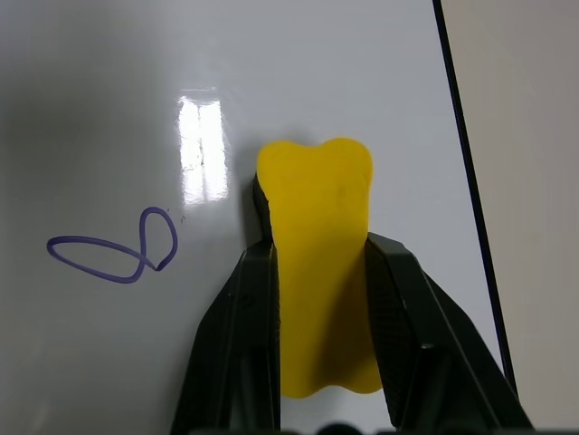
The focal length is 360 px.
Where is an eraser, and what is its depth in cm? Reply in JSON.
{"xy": [317, 263], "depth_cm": 9.2}
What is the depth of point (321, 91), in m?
0.126
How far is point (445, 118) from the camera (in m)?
0.137
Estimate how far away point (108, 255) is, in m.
0.097
